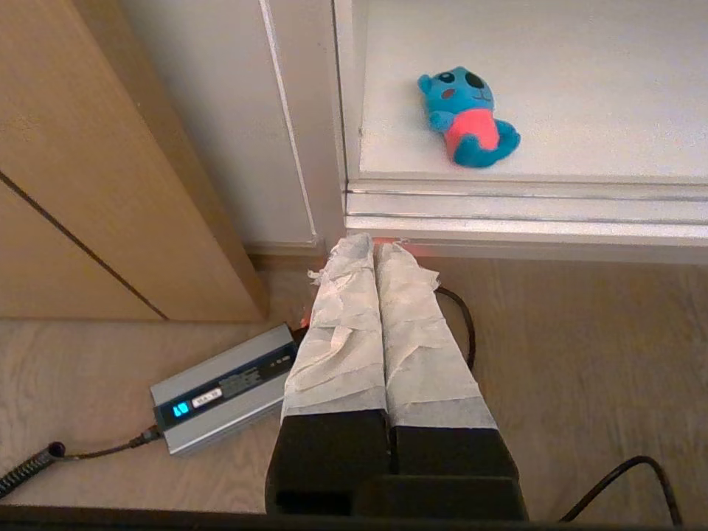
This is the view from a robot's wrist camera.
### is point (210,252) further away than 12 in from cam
Yes.

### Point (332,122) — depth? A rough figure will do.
About 51 cm.

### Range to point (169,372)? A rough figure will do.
About 69 cm.

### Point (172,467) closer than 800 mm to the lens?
Yes.

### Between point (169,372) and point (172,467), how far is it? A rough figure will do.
About 13 cm.

